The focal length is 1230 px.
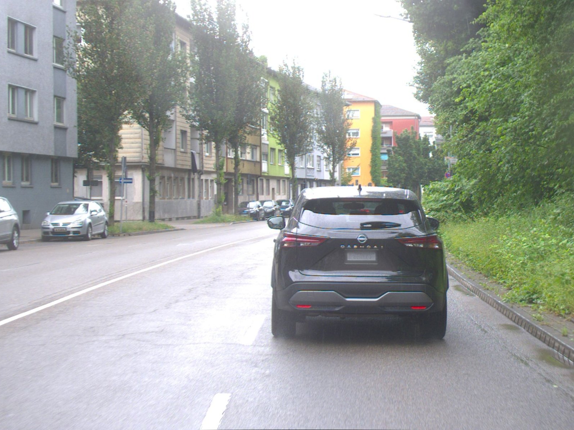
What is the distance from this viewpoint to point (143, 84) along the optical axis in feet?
166

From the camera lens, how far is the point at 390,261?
38.2 ft

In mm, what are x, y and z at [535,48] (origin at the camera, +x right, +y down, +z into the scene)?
(4570, -3038, 22528)

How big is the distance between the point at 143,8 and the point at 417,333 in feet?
139

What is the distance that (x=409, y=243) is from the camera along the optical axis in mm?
11682

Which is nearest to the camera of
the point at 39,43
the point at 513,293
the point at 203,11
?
the point at 513,293

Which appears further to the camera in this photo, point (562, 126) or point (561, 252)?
point (562, 126)

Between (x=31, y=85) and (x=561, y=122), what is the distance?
33098 mm

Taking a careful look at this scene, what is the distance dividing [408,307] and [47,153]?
4344 cm

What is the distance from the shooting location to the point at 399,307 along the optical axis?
1165 centimetres

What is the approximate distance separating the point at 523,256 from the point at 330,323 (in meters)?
6.76

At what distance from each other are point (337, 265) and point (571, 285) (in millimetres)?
3427

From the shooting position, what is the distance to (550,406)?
9094mm

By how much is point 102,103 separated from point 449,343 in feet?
135

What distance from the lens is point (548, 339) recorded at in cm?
1298

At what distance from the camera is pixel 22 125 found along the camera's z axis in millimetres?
50186

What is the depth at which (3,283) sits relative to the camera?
2093 centimetres

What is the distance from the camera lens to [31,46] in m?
51.5

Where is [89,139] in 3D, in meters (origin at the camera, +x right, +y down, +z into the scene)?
(-9.48, -3.61, 59.02)

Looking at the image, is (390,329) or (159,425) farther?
(390,329)

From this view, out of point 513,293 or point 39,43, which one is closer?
point 513,293

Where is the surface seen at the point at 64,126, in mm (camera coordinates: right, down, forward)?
(-9987, -3953, 55348)

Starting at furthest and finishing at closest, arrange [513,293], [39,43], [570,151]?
[39,43], [570,151], [513,293]
